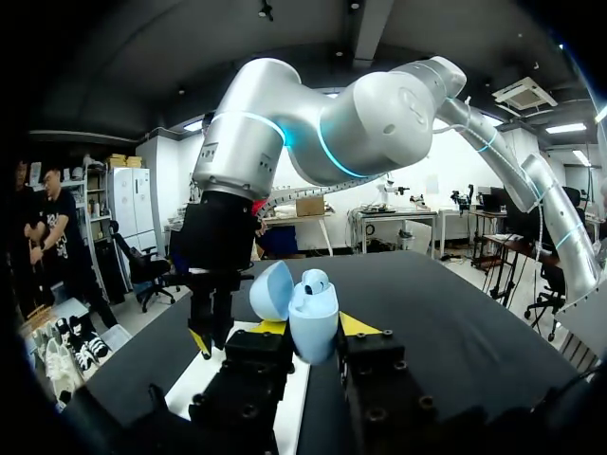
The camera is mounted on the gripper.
what is distance between the surface at (x=331, y=179) and the surface at (x=283, y=245)
No need to be exact. The segment joining the surface at (x=331, y=179) and the surface at (x=283, y=245) has a length of 2.6 meters.
Can you tell how far the surface at (x=417, y=207) is from the camera? No need to be exact. From the lens, the surface at (x=417, y=207) is about 2.3 meters away.
Depth to the surface at (x=282, y=126), please. No need to be exact. The estimated depth of the surface at (x=282, y=126) from the camera is 0.2 meters.
What distance is the surface at (x=283, y=245) from the camera at? No need to be exact. The surface at (x=283, y=245) appears at a camera distance of 2.8 meters.
What distance separates the surface at (x=331, y=179) from the camera? No need to be exact. In this image, the depth of the surface at (x=331, y=179) is roughly 0.2 meters.
how far between the surface at (x=449, y=147) and the surface at (x=417, y=207)
No need to be exact. The vector from the surface at (x=449, y=147) to the surface at (x=417, y=207) has a length of 1.6 meters.
Distance of the surface at (x=167, y=150) from the lens? No need to be exact. Relative to the camera, the surface at (x=167, y=150) sits at a depth of 2.7 meters.
